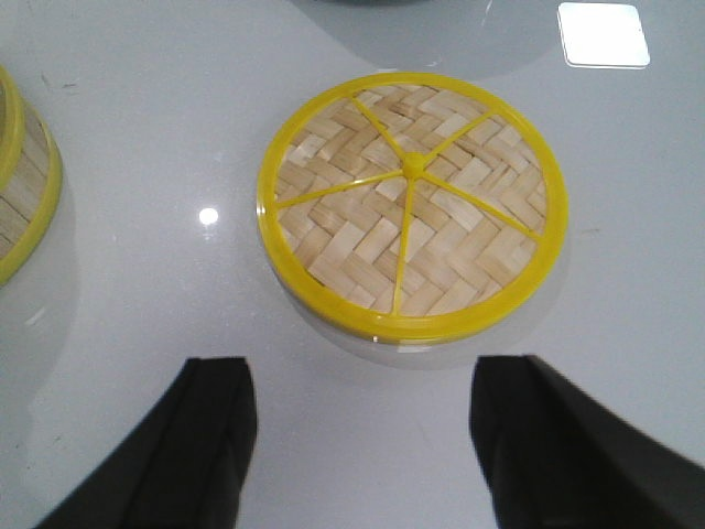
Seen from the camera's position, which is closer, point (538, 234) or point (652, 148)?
point (538, 234)

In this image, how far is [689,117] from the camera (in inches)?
17.50

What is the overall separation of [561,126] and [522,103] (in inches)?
1.44

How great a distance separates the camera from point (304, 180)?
381mm

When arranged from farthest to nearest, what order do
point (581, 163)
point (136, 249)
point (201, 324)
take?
point (581, 163)
point (136, 249)
point (201, 324)

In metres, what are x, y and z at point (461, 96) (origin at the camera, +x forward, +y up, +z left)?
(0.420, 0.120, -0.086)

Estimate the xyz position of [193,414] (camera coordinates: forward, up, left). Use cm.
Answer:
(8.8, -2.6, 2.5)

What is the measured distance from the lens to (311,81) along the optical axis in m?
0.456

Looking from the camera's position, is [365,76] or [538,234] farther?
[365,76]

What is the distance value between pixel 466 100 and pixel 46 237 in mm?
323

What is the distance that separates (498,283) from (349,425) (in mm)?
131

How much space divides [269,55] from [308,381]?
282mm

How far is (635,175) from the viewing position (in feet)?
1.373

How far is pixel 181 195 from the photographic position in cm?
40.4

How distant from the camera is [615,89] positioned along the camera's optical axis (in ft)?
1.498

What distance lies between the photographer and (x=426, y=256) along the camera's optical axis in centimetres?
35.0

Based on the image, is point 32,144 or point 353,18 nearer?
point 32,144

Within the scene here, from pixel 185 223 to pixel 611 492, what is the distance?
0.361 meters

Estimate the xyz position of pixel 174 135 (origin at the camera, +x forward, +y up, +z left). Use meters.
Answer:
(0.429, 0.092, 0.137)

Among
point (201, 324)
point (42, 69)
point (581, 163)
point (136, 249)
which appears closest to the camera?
point (201, 324)

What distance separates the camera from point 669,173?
42.0cm

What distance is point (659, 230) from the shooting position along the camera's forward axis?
398 mm
